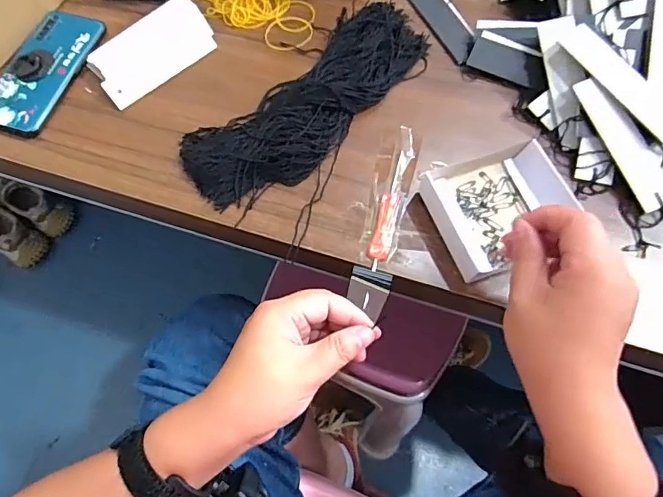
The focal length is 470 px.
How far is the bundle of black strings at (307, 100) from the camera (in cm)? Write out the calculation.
Opposite edges: (198, 192), (412, 27)
Physical span: about 26.2 cm
Span in the image = sqrt((412 - 198)^2 + (192 - 27)^2) = 270 px
Depth = focal length * physical span / span in the image = 470 * 26.2 / 270 = 45.6 cm
